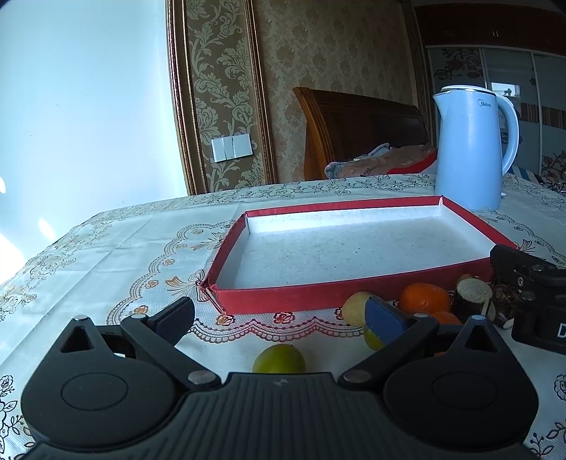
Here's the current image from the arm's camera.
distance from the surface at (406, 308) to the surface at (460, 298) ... 0.046 m
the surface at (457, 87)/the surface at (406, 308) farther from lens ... the surface at (457, 87)
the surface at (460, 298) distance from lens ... 0.165 m
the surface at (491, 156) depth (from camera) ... 0.357 m
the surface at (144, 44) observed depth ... 0.673 m
